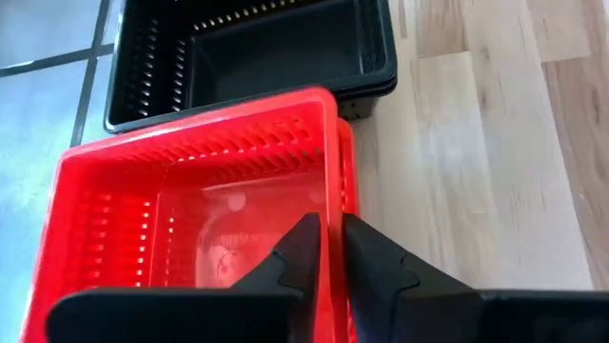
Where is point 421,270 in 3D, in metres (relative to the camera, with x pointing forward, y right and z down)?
(0.066, 0.025, 0.021)

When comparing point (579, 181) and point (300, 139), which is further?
point (579, 181)

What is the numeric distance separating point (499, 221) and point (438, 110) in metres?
0.089

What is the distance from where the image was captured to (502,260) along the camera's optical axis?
0.196 meters

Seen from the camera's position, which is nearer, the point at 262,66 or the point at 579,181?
the point at 579,181

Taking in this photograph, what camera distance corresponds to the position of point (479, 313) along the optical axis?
0.036m

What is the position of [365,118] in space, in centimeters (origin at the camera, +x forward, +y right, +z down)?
(24.8, 4.7, -4.5)

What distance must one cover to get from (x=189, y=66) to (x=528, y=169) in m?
0.298

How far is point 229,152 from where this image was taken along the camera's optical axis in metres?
0.157

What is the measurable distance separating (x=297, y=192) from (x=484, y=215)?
0.131 metres

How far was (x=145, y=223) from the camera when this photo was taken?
19.2 centimetres

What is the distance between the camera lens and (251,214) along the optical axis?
0.584 feet

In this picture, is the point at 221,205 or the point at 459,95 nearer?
the point at 221,205

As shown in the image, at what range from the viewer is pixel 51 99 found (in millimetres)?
1676

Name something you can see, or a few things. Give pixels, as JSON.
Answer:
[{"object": "red plastic mesh baskets", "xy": [205, 181]}, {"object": "black plastic mesh baskets", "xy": [258, 51]}]

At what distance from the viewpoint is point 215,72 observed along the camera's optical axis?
0.298 m

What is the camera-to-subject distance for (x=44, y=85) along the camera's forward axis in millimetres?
1735

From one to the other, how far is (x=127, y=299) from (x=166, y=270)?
17.2cm
